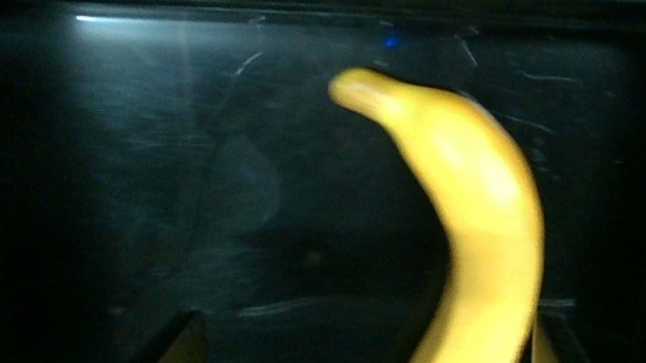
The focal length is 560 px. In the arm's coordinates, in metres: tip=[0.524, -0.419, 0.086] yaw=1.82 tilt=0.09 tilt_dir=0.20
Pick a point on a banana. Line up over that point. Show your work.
Banana: pixel (476, 257)
Going straight down, the gripper lands at: (382, 239)
Gap right in the image: about 0.037 m
Gap up in the image: about 0.008 m (measured parallel to the ground, though from here the point appears below the landing spot)
Image right, in the arm's axes = (cos(yaw), sin(yaw)) = (cos(1.82), sin(1.82)) = (-0.247, 0.969)
Image up, in the arm's axes = (-sin(yaw), cos(yaw)) = (-0.969, -0.247)
Move = gap right * image right + gap up * image up = 0.037 * (-0.247, 0.969) + 0.008 * (-0.969, -0.247) = (-0.017, 0.034) m
New position = tip + move = (0.524, -0.419) + (-0.017, 0.034) = (0.507, -0.385) m
Distance to move = sqrt((-0.017)^2 + 0.034^2) = 0.038 m
Already lined up (within 0.02 m)? 0.038 >= 0.02, so no
